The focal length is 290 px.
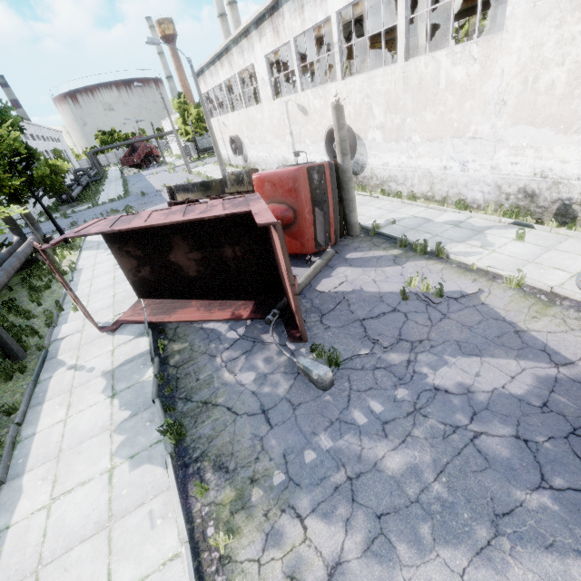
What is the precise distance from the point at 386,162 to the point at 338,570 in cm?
1525

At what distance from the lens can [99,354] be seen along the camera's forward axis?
27.7 ft

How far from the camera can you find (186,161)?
37281 mm

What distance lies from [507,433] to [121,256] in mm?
10899

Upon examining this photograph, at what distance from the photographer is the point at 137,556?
13.6 ft

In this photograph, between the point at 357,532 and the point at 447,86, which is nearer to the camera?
the point at 357,532

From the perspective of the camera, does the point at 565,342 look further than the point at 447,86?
No

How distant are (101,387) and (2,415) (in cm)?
245

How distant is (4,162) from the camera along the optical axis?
1652 cm

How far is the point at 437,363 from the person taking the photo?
5848 millimetres

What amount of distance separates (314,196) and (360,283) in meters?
3.65

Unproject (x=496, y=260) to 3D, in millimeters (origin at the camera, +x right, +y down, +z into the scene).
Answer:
(5939, -878, 8391)

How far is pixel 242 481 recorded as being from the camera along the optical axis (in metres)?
4.71

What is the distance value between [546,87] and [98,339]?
15244mm

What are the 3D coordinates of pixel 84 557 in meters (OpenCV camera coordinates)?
(-3.02, 3.93, 4.27)

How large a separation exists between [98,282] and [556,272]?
16.4 metres

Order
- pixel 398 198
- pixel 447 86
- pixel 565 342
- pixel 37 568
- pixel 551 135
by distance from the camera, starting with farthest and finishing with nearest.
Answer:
pixel 398 198 > pixel 447 86 > pixel 551 135 > pixel 565 342 > pixel 37 568

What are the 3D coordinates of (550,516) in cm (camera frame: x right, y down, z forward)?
(324, 282, 362)

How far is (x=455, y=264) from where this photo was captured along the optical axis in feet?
28.3

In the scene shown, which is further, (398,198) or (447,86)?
(398,198)

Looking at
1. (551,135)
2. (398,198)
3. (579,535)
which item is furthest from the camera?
(398,198)

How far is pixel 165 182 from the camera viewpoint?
36.6 meters

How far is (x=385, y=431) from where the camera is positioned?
4918 millimetres
